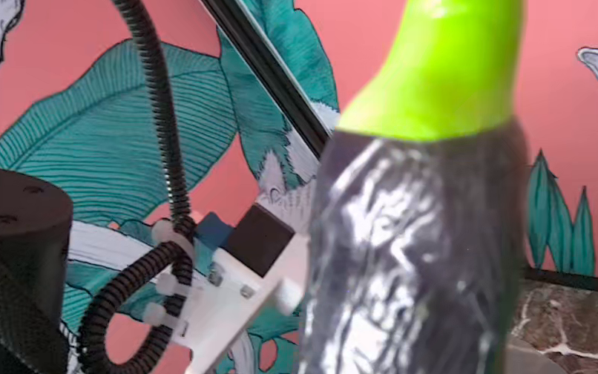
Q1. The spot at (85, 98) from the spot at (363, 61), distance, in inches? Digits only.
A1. 13.9

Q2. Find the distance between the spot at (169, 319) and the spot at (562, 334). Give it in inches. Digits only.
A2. 20.1

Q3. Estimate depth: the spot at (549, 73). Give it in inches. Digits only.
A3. 18.6

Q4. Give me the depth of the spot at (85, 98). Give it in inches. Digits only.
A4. 26.7

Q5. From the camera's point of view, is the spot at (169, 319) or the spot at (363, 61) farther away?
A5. spot at (363, 61)

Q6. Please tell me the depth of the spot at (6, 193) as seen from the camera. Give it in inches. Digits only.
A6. 7.1

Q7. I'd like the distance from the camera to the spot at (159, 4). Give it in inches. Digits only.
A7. 28.6

